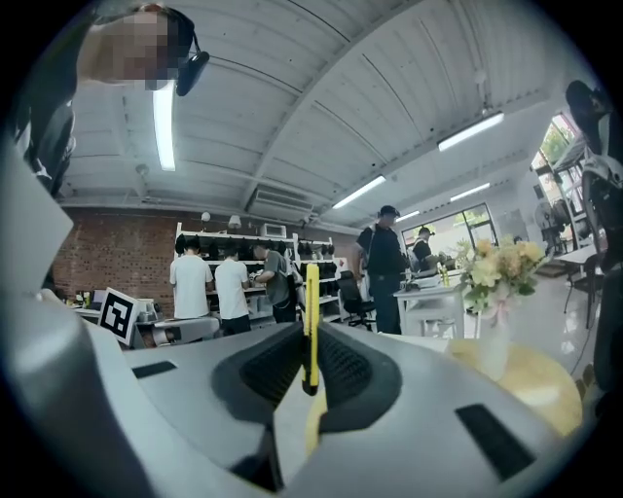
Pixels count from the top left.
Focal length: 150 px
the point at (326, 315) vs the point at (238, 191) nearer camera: the point at (238, 191)
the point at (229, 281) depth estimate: 1.5 m
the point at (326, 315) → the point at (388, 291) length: 2.3 m
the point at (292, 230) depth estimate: 3.8 m
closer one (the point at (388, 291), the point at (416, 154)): the point at (388, 291)
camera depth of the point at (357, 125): 1.6 m
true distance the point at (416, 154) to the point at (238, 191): 3.5 m
